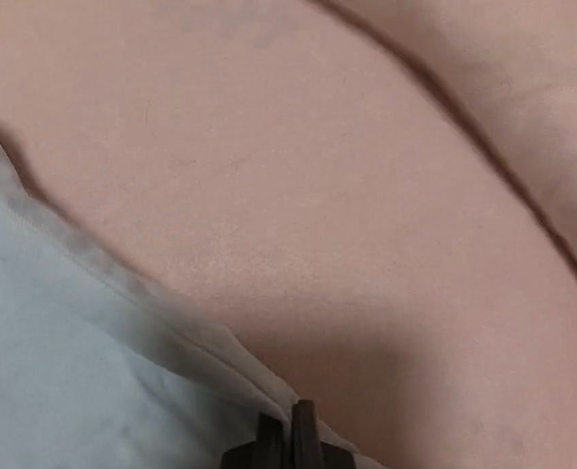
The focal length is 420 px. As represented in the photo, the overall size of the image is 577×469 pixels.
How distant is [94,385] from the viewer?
127 millimetres

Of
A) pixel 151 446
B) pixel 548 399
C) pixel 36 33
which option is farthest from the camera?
pixel 36 33

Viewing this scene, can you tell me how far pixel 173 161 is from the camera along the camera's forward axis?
0.604 feet

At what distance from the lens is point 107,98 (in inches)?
7.83

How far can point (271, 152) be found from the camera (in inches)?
7.60

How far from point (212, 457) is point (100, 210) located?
0.367ft

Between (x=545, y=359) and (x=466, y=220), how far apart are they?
0.073 meters

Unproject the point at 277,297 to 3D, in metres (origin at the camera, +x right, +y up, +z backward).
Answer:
(-0.004, -0.024, -0.161)

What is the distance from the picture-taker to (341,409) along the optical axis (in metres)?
0.145

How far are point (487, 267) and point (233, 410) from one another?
124 mm

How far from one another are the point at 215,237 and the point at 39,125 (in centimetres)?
11.9

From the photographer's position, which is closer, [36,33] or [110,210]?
[110,210]

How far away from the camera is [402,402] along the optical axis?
0.148m

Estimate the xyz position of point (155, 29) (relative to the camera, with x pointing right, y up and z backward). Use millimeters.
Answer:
(-80, 131, -229)

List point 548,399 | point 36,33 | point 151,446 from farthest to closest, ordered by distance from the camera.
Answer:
point 36,33 → point 548,399 → point 151,446

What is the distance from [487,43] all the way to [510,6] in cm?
4.0

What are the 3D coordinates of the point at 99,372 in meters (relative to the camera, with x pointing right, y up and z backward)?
(-0.066, -0.046, -0.129)

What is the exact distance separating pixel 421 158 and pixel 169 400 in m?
0.154

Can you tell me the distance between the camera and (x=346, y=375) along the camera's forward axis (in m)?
0.151

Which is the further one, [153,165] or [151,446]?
[153,165]

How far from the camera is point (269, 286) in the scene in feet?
0.534

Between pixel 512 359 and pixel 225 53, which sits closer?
pixel 512 359

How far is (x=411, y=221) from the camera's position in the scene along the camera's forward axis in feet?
0.596
